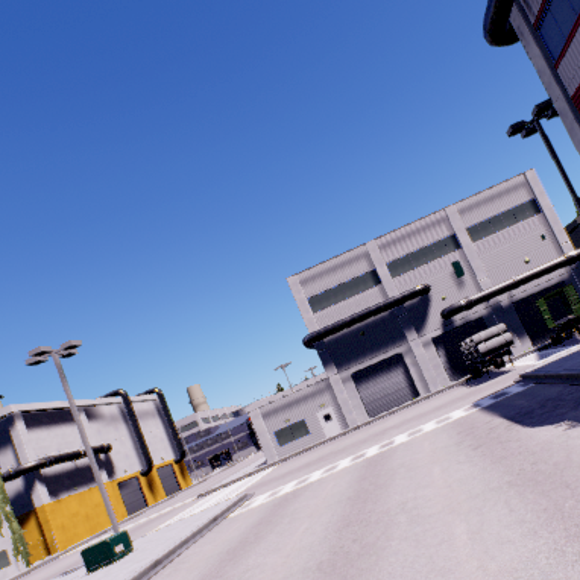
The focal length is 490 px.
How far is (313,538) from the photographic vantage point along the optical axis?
34.7ft

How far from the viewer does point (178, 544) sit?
1769cm

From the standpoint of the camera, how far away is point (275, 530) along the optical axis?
44.0 ft

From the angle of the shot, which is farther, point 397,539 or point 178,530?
point 178,530

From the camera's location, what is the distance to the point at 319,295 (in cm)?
4554

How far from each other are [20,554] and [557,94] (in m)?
54.9

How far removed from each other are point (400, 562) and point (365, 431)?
27931 mm

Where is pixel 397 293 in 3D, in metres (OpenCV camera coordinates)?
(10.04, 0.48, 43.54)

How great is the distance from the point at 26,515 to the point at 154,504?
15.7 metres

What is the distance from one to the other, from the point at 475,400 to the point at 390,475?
11.1 meters

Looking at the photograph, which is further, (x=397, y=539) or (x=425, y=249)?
(x=425, y=249)

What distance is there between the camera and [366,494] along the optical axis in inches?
497

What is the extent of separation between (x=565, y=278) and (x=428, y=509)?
39.1 meters

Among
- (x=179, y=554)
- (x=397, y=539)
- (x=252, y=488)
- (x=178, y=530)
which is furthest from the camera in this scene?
(x=252, y=488)

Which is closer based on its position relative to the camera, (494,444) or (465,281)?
(494,444)

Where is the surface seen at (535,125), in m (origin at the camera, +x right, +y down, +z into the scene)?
(10.36, -6.86, 19.59)

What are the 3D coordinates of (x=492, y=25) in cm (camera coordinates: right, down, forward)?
(814, -1039, 1909)

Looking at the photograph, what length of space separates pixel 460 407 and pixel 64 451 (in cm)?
5134

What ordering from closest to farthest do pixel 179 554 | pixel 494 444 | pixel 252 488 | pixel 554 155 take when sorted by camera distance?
1. pixel 494 444
2. pixel 179 554
3. pixel 554 155
4. pixel 252 488

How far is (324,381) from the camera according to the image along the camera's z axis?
144 feet

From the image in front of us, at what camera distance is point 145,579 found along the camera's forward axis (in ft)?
48.5

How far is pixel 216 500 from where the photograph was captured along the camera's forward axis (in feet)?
106

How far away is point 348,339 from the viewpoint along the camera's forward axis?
1733 inches
